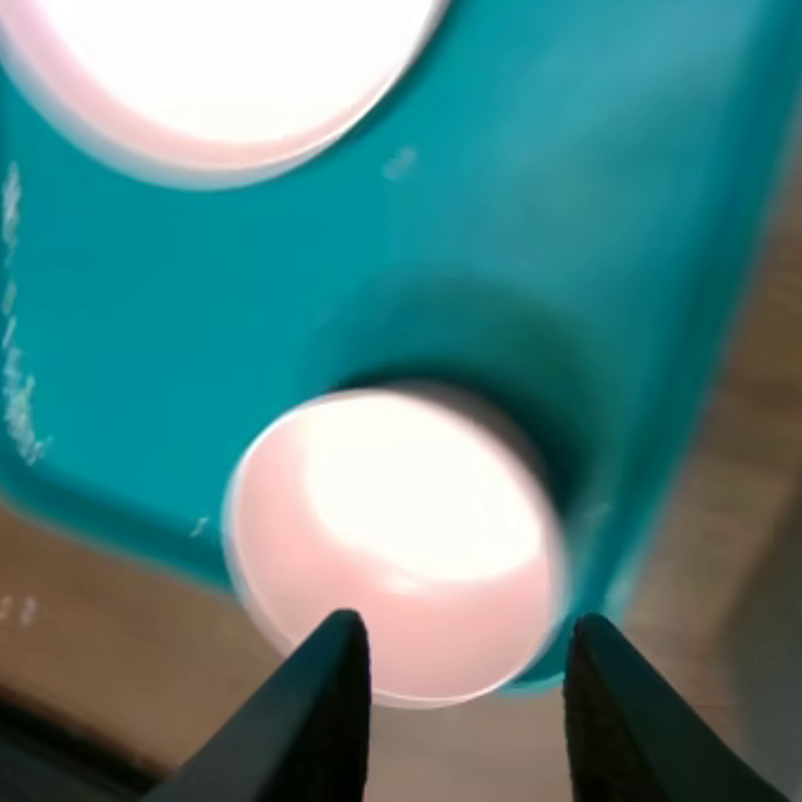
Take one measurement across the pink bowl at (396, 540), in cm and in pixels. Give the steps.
Actual span ≈ 12.4 cm
Edges: (242, 458), (553, 628)
Apparent span = √((553 - 242)² + (628 - 458)²) = 354 px
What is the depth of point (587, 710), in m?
0.081
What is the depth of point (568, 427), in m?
0.287
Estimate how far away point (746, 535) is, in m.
0.282
